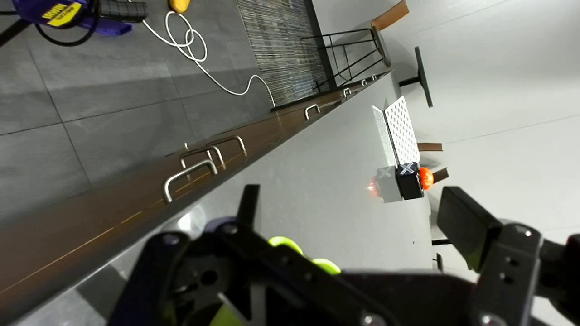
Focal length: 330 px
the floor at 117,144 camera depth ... 4.1 feet.
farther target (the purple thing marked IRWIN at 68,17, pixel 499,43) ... Pixel 499,43.
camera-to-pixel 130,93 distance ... 4.4 feet.
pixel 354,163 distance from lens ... 2.5 feet.
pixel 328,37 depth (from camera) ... 11.8 feet.
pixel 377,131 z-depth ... 3.5 feet.
